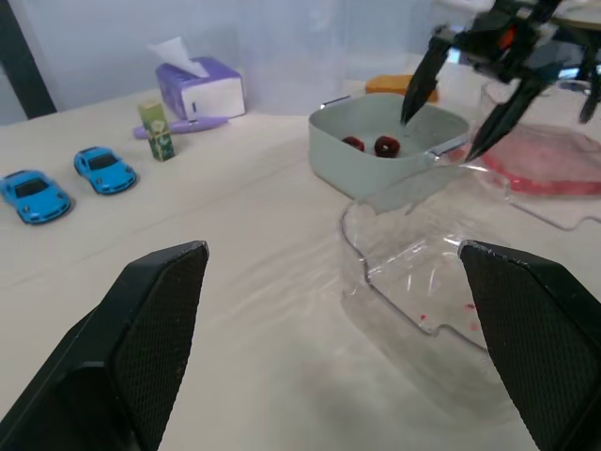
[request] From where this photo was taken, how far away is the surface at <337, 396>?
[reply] 220 mm
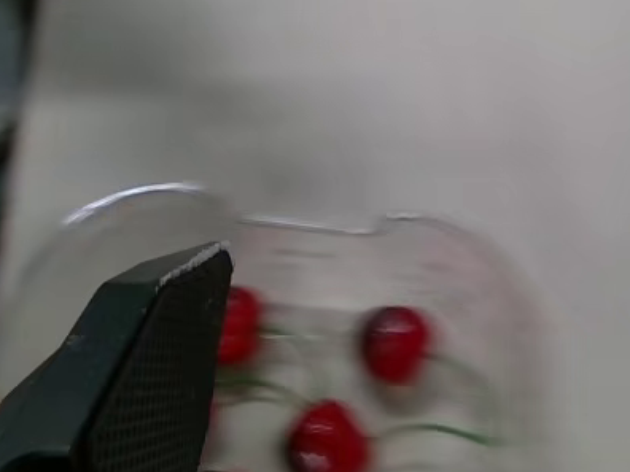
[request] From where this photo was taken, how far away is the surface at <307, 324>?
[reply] 257 mm
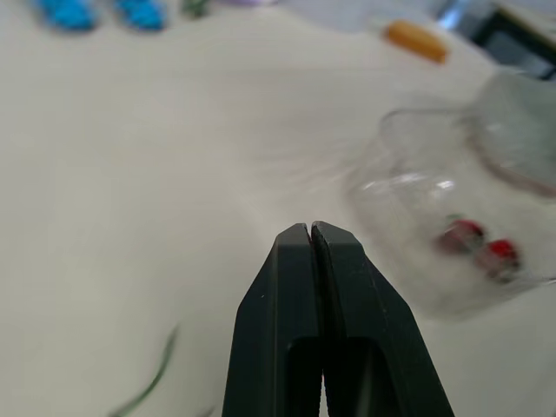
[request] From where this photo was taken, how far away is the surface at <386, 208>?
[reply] 298 mm
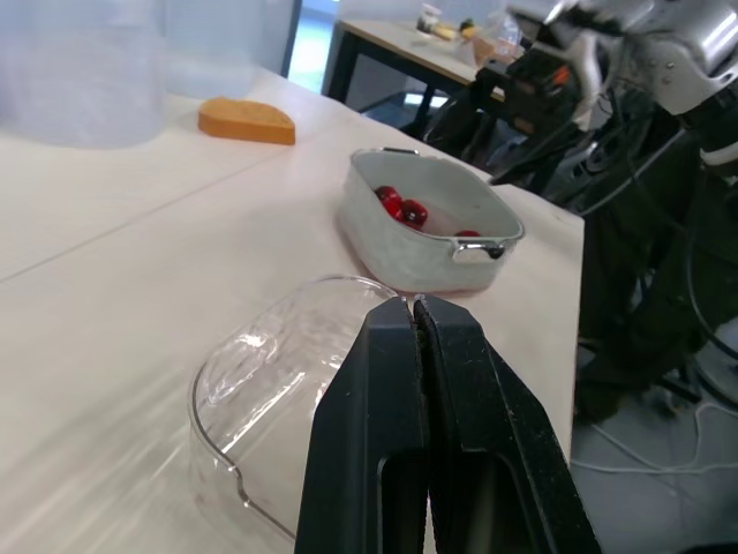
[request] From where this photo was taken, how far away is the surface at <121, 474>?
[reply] 222 mm
